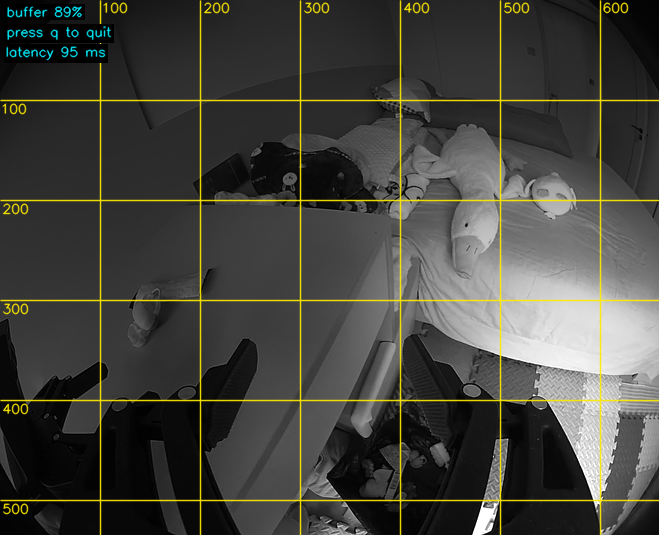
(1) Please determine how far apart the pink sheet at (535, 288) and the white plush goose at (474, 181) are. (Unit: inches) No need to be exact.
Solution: 15 inches.
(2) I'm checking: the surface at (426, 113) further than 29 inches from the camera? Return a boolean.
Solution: True
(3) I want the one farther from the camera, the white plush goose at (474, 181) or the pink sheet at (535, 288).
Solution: The white plush goose.
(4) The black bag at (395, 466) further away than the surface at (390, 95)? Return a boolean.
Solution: False
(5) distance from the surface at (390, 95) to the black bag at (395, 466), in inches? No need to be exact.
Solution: 76 inches.
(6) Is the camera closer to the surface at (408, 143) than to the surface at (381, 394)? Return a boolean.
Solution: False
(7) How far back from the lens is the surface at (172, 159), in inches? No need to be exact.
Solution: 18 inches.
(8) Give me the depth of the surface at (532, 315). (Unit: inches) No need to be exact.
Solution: 23 inches.
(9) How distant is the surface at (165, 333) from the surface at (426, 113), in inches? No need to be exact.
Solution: 68 inches.
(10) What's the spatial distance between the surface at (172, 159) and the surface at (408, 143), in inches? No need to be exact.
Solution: 34 inches.
